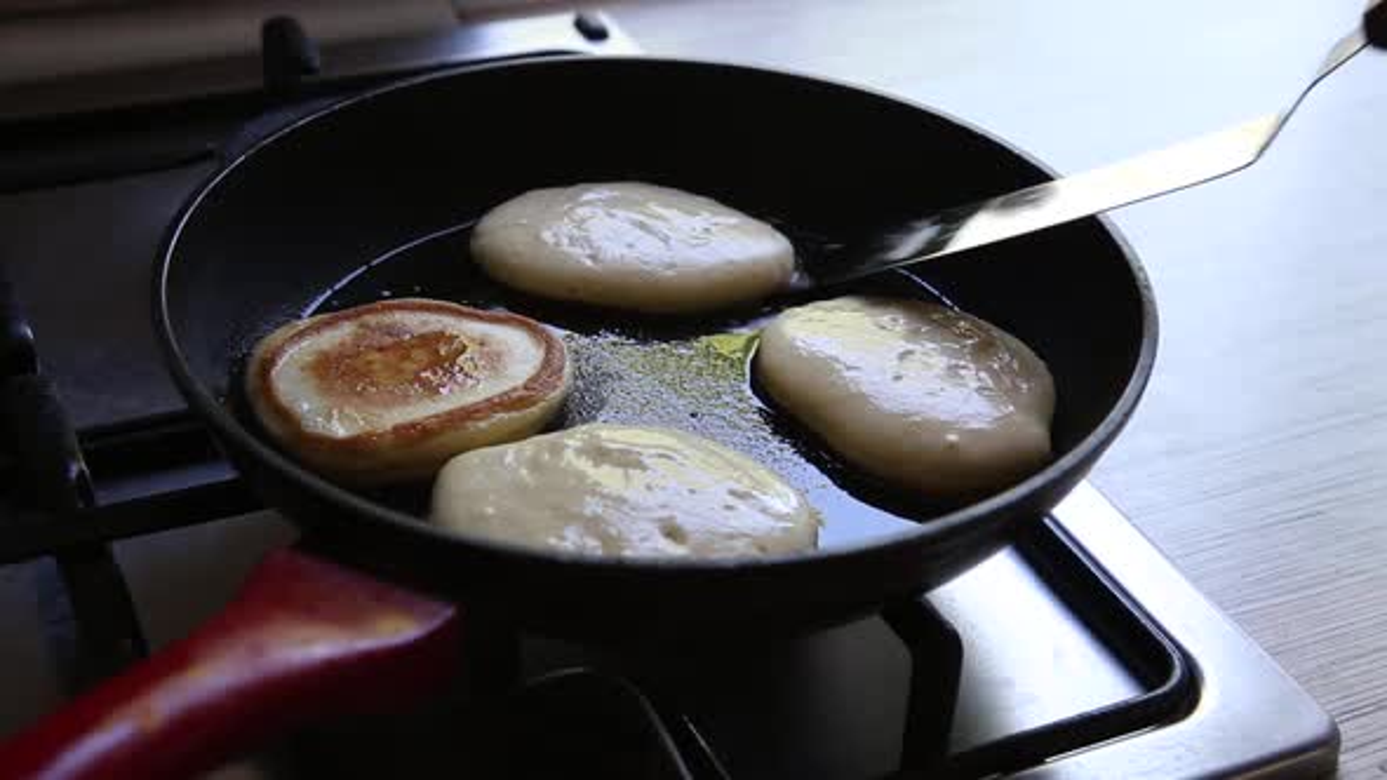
Prompt: Okay, and how long is the pan rim located at (x=631, y=562) in millimeters? Leave out the unit.
Response: 245

Prompt: If I'm looking through this camera, how far away is the pan rim located at (x=631, y=562) in millimeters? Leave out the unit.
Response: 499

Prompt: How distant is the pan rim located at (x=631, y=562) from the pale uncooked pancake located at (x=621, y=494) in millimeters? Leave out the unit.
Response: 92

